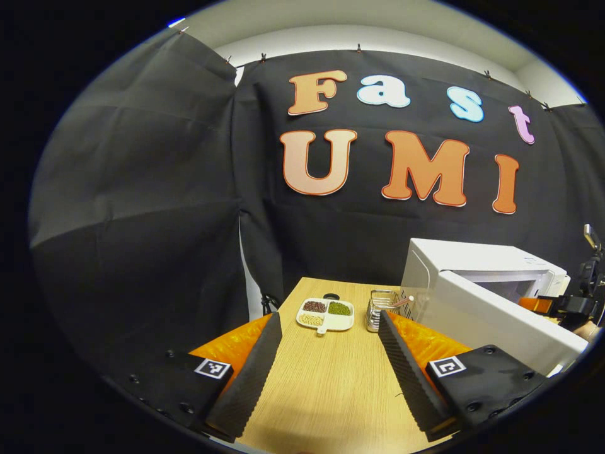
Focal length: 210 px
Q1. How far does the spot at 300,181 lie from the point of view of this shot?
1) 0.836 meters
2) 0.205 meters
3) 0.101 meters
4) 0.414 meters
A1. 1

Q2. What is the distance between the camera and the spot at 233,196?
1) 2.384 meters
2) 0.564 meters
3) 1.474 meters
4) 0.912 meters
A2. 4

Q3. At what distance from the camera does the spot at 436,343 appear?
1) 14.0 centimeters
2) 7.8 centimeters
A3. 2

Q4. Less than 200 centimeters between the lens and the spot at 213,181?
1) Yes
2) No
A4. 1

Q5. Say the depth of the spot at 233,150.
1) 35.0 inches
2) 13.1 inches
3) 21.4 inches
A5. 1

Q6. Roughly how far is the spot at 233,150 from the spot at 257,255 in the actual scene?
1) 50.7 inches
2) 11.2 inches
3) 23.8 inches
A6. 3

